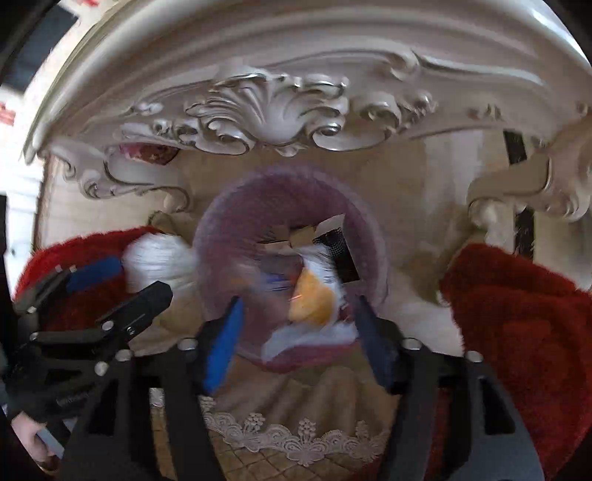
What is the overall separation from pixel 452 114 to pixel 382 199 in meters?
0.344

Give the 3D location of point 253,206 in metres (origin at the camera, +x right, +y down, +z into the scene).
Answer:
(-0.066, -0.052, 0.317)

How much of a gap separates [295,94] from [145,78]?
11.2 centimetres

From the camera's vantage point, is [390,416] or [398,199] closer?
[390,416]

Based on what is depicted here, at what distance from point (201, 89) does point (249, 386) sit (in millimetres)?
274

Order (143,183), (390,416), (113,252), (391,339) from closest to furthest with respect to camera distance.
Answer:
(391,339) < (390,416) < (113,252) < (143,183)

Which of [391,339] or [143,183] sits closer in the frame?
[391,339]

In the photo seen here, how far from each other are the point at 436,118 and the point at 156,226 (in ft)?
1.999

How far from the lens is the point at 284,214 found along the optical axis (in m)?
0.354

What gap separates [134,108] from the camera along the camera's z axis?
0.132 m

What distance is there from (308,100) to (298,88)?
0.051 ft

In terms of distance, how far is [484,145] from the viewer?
0.411m

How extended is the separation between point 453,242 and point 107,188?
0.715m

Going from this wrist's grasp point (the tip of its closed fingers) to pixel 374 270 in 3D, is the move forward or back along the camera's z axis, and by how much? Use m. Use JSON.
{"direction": "forward", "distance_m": 0.115}

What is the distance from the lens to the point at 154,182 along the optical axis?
1.263 ft

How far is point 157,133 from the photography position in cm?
18.8

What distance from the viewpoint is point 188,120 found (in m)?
0.168

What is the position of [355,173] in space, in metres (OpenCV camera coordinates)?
(0.123, -0.156, 0.484)

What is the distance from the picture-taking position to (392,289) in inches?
17.85

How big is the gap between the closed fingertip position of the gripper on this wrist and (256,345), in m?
0.187

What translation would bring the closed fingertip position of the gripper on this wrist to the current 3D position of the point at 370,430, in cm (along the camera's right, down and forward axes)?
(5.9, 12.5, 0.9)

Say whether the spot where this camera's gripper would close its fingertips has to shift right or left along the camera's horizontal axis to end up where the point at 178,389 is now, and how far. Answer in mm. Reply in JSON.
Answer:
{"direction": "left", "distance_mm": 38}

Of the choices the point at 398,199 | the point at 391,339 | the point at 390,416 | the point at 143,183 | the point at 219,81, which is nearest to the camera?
the point at 391,339

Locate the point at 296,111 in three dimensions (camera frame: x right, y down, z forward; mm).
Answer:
(-3, -99, 151)

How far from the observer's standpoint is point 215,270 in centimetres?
31.7

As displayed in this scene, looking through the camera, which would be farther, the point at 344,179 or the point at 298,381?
the point at 344,179

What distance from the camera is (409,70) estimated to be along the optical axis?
0.094 meters
